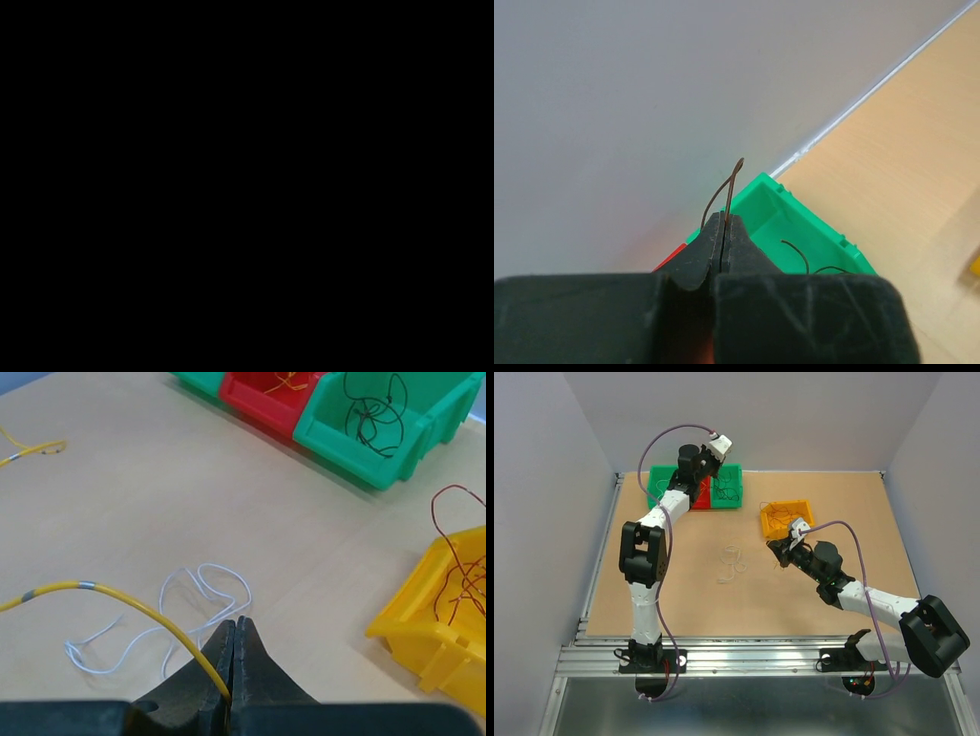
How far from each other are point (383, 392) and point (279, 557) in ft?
0.905

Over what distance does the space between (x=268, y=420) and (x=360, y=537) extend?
6.81 inches

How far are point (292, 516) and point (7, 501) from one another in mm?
307

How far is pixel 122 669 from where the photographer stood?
326 mm

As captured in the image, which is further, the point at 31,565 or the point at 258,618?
the point at 31,565

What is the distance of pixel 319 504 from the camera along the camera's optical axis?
1.415 feet

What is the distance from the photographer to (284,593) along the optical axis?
0.364 meters

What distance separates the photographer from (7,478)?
47.6cm

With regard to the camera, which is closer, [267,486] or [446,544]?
[446,544]

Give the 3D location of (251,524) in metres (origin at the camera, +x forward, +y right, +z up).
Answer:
(0.416, 0.008, 0.029)

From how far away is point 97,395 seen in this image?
57.7cm

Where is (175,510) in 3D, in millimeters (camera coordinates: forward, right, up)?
(433, -69, 44)

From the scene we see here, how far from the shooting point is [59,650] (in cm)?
33.8

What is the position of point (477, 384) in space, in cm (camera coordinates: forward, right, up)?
(42.7, 24.2, 17.4)

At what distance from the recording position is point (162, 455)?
0.490 meters

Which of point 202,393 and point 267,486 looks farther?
point 202,393

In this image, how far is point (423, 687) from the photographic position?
0.966 feet

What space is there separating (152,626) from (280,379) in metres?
0.381

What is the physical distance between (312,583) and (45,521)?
27.8cm

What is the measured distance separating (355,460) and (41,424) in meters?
0.396

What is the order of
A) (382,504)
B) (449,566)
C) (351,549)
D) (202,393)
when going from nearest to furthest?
1. (449,566)
2. (351,549)
3. (382,504)
4. (202,393)

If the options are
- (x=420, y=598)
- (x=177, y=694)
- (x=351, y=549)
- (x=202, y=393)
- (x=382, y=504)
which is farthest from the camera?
(x=202, y=393)

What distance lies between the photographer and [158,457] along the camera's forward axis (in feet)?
1.600
